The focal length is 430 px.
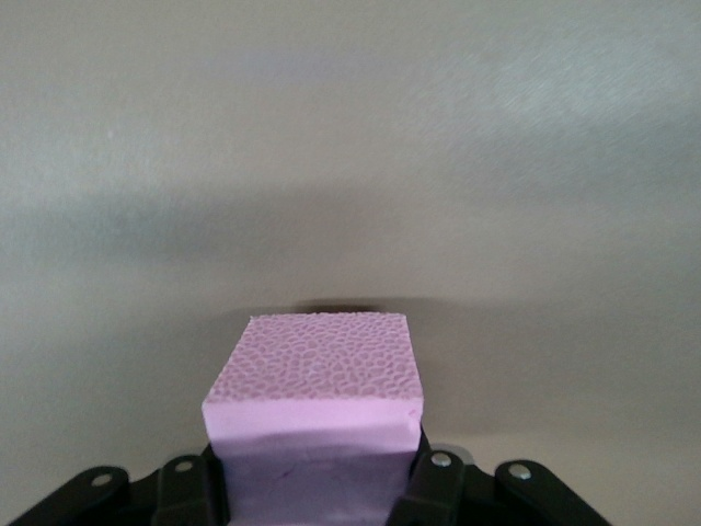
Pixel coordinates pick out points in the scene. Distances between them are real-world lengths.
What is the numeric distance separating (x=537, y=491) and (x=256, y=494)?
74 mm

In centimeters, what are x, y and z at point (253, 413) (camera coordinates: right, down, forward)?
(-2.6, 3.9, 11.0)

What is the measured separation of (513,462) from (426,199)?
0.343 ft

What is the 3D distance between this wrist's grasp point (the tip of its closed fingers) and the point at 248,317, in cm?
5.9

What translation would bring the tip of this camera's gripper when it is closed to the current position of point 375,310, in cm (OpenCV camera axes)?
(2.1, -3.9, 2.6)

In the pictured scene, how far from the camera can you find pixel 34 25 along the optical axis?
0.555ft

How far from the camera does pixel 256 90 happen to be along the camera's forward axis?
0.171 meters

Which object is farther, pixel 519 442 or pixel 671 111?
pixel 519 442

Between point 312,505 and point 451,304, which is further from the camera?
point 451,304

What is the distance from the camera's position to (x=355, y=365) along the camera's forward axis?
0.411 ft

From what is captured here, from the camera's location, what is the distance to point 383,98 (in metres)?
0.170

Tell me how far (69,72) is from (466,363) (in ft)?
0.689

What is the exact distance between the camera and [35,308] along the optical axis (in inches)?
7.75

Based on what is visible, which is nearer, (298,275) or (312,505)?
(312,505)

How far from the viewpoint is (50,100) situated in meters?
0.175

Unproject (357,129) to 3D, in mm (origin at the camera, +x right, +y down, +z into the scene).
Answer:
(2, -55, 173)

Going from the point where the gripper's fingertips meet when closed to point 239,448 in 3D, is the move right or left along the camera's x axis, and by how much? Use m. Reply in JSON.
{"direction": "left", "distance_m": 0.020}

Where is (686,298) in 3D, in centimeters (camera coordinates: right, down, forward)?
(14.5, 1.5, 18.2)

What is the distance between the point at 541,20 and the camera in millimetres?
161

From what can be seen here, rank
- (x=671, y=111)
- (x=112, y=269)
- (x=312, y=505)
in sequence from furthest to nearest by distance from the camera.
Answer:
(x=112, y=269) > (x=671, y=111) > (x=312, y=505)

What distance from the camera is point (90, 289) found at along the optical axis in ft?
0.635

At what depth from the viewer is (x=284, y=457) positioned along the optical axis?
11.4 cm

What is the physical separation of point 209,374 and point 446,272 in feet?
0.392

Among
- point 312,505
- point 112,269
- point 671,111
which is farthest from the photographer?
point 112,269

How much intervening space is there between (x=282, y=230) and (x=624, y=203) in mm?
144

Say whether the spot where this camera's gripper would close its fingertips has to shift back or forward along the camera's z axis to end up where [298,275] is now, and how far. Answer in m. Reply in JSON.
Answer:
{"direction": "forward", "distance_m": 0.024}

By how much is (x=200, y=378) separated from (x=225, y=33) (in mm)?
151
